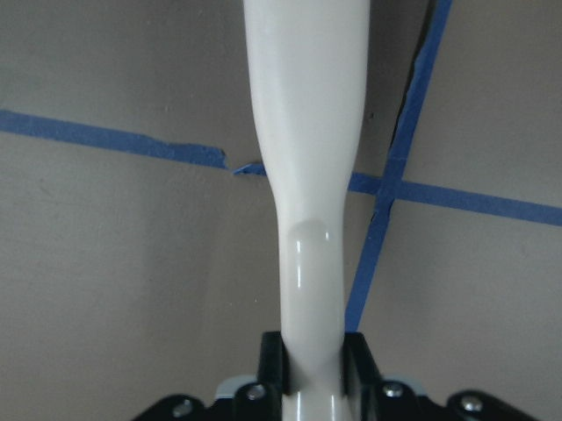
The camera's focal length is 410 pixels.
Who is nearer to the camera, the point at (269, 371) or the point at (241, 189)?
point at (269, 371)
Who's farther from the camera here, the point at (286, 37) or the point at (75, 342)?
point at (75, 342)
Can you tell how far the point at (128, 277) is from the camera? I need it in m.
0.219
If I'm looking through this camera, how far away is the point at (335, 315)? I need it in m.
0.143
